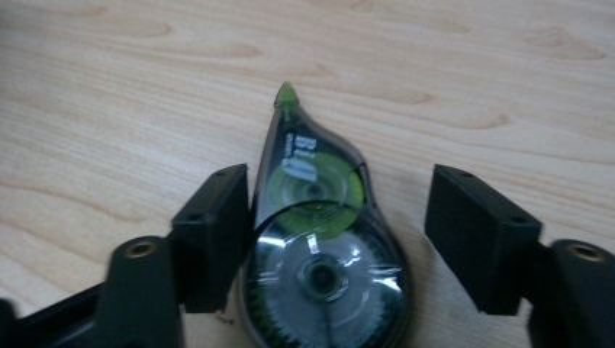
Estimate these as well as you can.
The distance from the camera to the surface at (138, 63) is 15 centimetres.
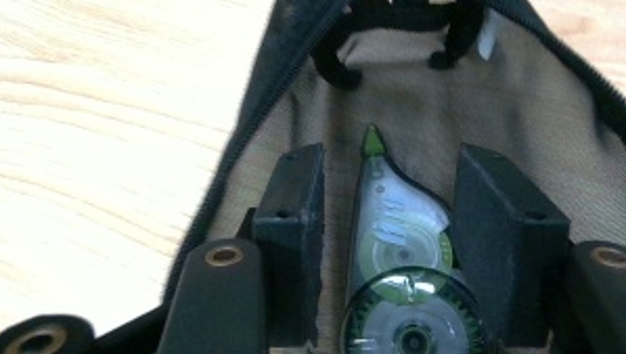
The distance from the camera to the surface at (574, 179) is 16 centimetres.
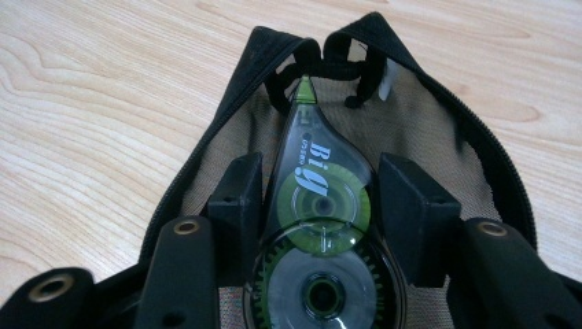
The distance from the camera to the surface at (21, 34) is 25 centimetres.
